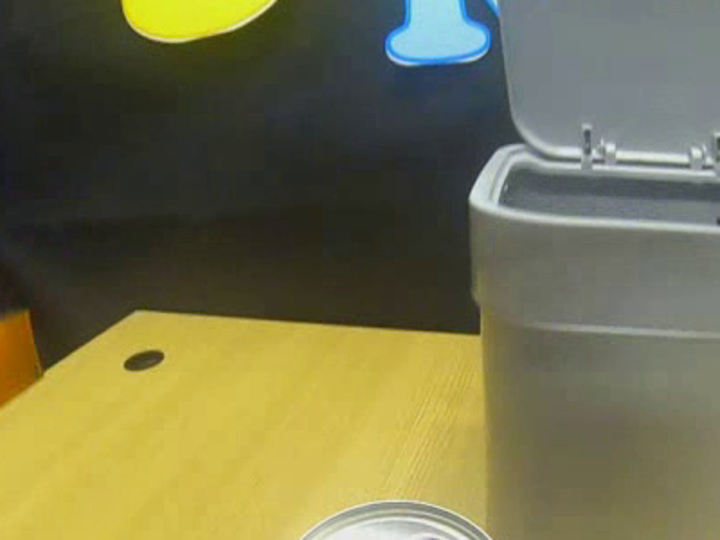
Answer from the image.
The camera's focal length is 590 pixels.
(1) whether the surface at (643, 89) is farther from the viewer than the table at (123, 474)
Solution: No.
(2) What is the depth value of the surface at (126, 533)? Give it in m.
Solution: 0.375 meters.
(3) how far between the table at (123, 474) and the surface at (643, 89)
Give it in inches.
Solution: 20.9 inches.
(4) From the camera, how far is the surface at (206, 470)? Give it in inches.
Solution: 17.6 inches.
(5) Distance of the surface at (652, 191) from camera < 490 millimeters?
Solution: Yes.
